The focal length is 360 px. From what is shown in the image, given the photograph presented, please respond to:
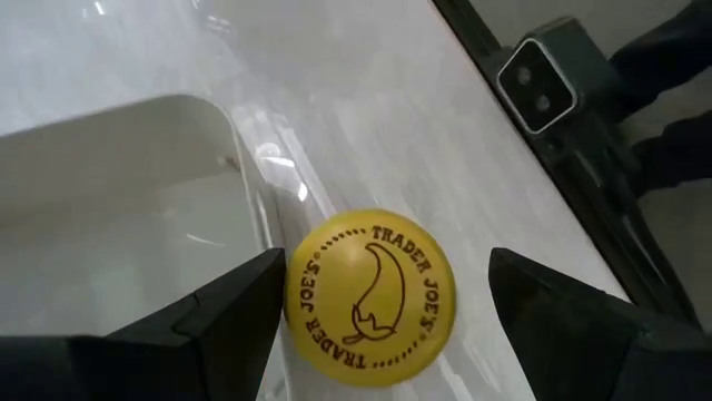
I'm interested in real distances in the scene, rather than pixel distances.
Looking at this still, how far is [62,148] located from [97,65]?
0.109m

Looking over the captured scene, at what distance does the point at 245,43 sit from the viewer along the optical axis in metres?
0.238

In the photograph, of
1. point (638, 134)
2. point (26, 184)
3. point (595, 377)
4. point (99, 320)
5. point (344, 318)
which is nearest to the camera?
point (595, 377)

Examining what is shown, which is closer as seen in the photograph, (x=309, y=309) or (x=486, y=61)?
(x=309, y=309)

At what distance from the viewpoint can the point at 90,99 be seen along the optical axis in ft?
0.756

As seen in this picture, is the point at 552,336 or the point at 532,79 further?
the point at 532,79

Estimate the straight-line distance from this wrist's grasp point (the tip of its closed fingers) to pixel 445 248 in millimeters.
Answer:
115

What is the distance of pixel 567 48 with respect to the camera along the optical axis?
0.595ft

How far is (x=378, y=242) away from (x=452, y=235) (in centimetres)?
13.6

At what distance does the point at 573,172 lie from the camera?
0.225m

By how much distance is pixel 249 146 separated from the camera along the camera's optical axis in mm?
226

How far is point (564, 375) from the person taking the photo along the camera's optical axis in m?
0.073

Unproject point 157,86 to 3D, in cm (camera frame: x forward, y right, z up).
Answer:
(23.2, -13.1, 7.6)

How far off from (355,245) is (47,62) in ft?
0.884

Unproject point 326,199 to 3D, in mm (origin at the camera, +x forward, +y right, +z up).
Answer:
(220, -19, 2)

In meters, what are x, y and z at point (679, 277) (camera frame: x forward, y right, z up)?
(0.215, 0.193, -0.045)

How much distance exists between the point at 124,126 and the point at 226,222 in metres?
0.079

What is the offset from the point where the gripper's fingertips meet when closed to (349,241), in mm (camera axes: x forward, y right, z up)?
(-16, -12, 9)

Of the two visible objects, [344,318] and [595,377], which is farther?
[344,318]

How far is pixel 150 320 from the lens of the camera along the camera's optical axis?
0.206ft

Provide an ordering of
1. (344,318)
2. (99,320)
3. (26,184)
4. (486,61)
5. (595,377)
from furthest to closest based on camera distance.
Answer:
(486,61), (99,320), (26,184), (344,318), (595,377)

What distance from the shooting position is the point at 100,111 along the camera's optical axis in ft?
0.460

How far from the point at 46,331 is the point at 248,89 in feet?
0.600

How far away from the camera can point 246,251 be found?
212 mm

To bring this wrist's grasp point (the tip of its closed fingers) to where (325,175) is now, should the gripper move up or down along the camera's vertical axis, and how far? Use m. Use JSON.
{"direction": "up", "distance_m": 0.036}

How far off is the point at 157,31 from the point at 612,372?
11.44 inches

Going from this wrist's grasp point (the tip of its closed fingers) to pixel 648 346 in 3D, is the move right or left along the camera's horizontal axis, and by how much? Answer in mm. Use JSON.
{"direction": "right", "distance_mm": 35}
